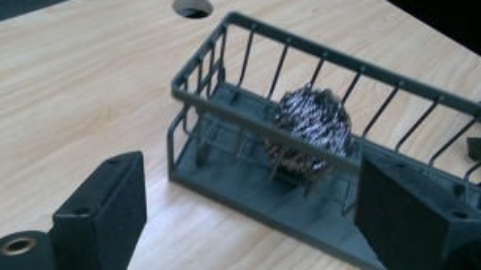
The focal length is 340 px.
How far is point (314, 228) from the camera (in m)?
0.26
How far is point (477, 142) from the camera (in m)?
0.32
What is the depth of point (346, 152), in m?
0.21
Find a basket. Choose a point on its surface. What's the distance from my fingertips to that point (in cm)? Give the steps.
Where the fingertips would meet: at (246, 179), depth ≈ 11.4 cm
Basket: at (216, 130), depth ≈ 27.9 cm
Forward = object depth − fingertip depth = 27.9 − 11.4 = 16.5 cm
Right of the fingertips ≈ -1.0 cm
Down from the fingertips ≈ -2.9 cm
Straight-line distance = √(forward² + right² + down²) = √(16.5² + (-1.0)² + (-2.9)²) = 16.8 cm
